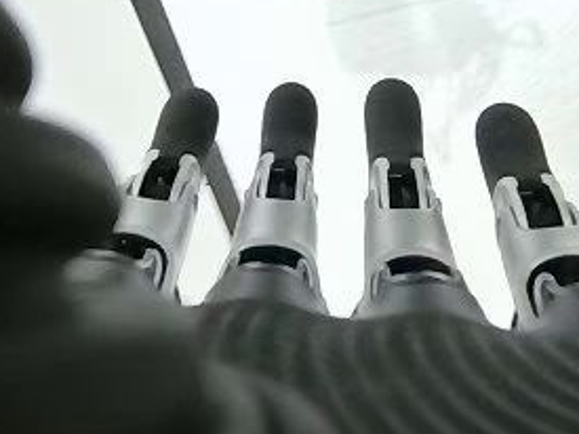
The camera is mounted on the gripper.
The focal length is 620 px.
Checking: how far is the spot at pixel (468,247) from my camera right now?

Somewhere near 69.3 cm.

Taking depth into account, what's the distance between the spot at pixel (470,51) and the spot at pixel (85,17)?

I'd say 34.8 cm.

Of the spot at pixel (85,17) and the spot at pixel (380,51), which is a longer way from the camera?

The spot at pixel (380,51), I'd say.

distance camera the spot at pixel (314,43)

59.4 cm.

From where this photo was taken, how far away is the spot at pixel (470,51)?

Maybe 57.2 cm.

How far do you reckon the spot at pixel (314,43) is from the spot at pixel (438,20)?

Roughly 12.0 cm.

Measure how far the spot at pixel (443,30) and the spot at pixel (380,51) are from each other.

Roughly 6.2 cm in a straight line.

